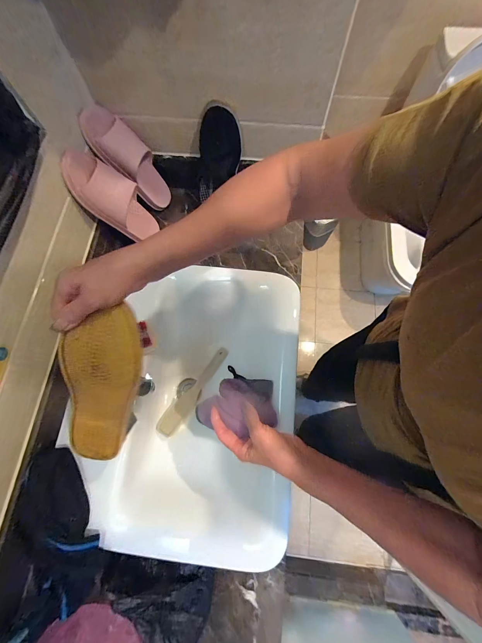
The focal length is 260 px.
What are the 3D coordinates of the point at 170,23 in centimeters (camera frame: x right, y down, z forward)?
(-11.3, -47.6, 41.9)

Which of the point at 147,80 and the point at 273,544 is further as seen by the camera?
the point at 147,80

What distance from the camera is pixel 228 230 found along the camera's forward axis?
31.8cm

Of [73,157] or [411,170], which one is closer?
[411,170]

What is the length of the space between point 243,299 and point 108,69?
0.483 m

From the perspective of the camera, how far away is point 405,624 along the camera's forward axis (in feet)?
2.677

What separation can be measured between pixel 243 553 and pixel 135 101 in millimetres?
838

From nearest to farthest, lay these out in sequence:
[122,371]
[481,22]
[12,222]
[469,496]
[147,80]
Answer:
[469,496]
[122,371]
[12,222]
[147,80]
[481,22]

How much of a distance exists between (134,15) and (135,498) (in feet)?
2.573

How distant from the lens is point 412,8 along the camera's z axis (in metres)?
0.642

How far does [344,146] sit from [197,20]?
0.359m

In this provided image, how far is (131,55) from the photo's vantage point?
44.9cm

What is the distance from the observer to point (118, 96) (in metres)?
0.512

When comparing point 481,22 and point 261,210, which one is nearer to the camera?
point 261,210

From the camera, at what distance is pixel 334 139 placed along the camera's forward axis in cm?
27.6

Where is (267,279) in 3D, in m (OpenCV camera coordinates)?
(0.056, -0.089, 0.562)

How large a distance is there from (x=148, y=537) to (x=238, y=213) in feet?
1.678

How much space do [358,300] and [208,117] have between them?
968 mm

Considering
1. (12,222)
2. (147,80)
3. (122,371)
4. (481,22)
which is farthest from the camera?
(481,22)

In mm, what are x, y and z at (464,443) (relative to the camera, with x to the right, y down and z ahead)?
(173, 95, 203)

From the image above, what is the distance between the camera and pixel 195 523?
1.469ft

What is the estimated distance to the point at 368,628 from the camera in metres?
0.769

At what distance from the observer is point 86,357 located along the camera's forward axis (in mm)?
303
